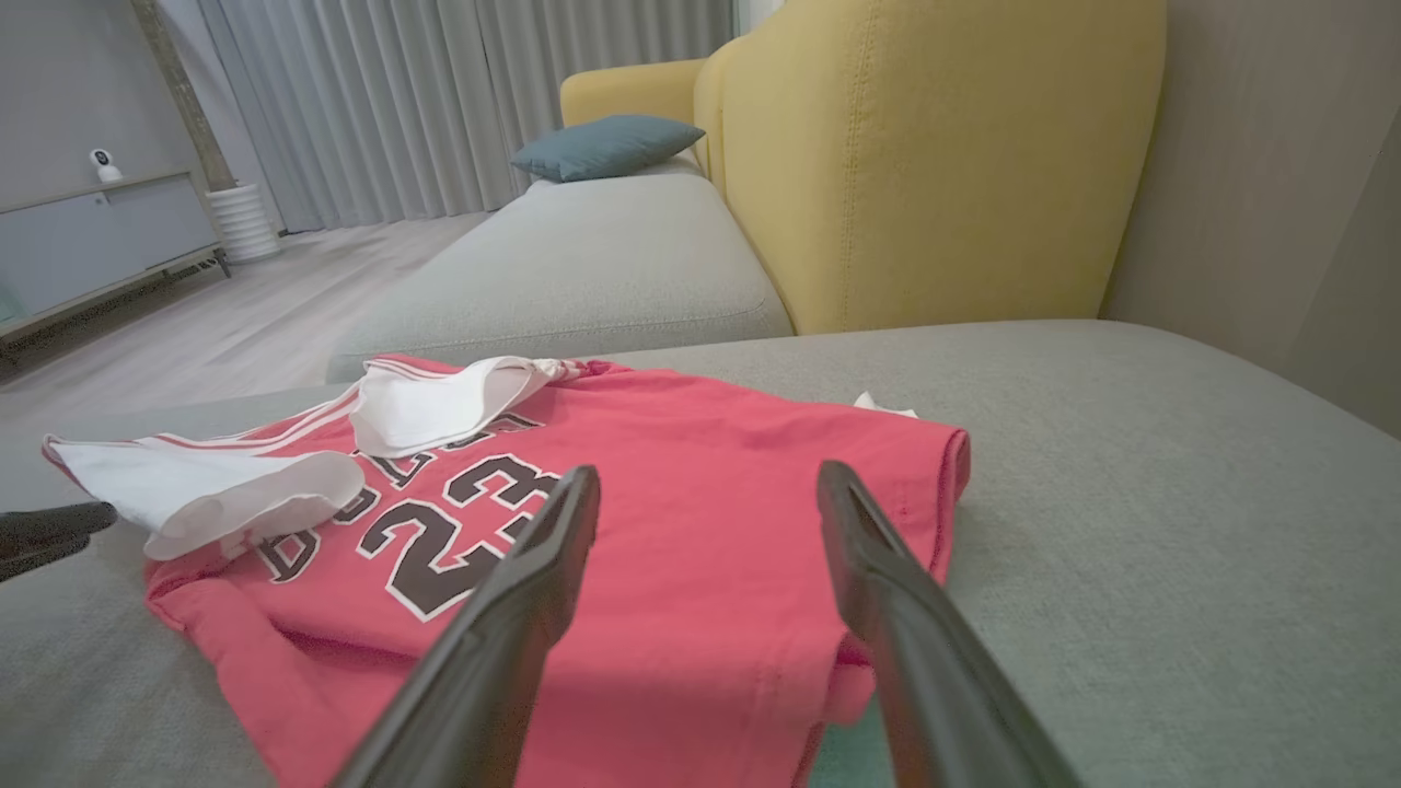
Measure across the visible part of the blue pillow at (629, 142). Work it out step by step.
Real span ≈ 53.9 cm
Opposite edges: (523, 170), (691, 126)
Apparent span = sqrt((691 - 523)^2 + (170 - 126)^2) = 174 px
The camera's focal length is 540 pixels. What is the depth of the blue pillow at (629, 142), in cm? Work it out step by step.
Distance = focal length * real span / apparent span = 540 * 53.9 / 174 = 167.3 cm
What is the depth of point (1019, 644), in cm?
18.3
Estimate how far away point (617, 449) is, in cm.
28.5
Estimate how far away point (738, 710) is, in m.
0.150
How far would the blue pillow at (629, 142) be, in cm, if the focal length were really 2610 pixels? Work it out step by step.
Distance = focal length * real span / apparent span = 2610 * 53.9 / 174 = 808.5 cm
